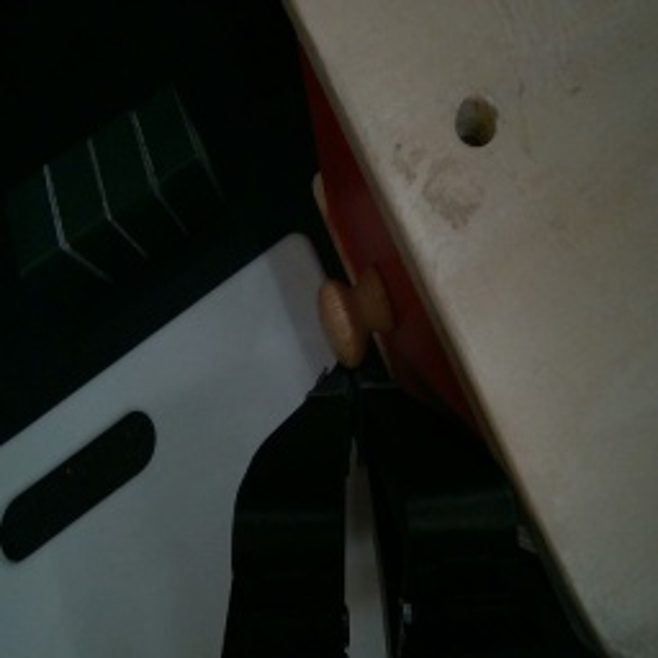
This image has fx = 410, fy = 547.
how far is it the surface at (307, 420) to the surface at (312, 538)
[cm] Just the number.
3.0
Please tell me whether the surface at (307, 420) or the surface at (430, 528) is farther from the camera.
surface at (307, 420)
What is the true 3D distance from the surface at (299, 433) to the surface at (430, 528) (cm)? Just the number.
3.5
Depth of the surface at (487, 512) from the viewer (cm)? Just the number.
7.1
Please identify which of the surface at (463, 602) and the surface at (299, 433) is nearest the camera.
surface at (463, 602)
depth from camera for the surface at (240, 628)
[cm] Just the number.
6.6
